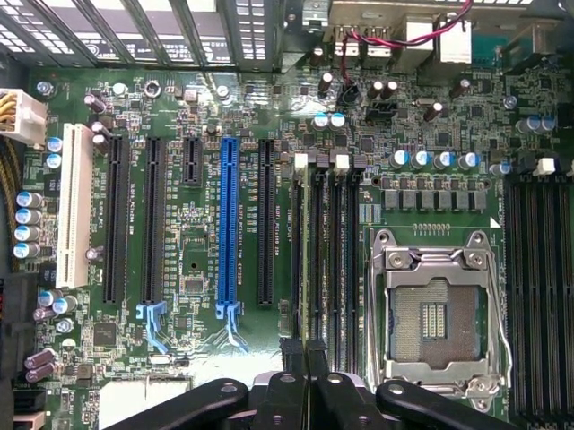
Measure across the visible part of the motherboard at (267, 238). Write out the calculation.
Physical size ≈ 27.0 cm
Edge pixels: (29, 244), (504, 234)
Apparent size = √((504 − 29)² + (244 − 234)²) = 475 px
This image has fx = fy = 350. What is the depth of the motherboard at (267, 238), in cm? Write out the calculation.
Depth = focal length × physical size / apparent size = 350 × 27.0 / 475 = 19.9 cm
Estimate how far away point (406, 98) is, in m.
0.209
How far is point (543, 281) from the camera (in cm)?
20.3
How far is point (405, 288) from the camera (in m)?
0.199
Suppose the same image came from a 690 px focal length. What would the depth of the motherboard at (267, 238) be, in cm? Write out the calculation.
Depth = focal length × physical size / apparent size = 690 × 27.0 / 475 = 39.2 cm
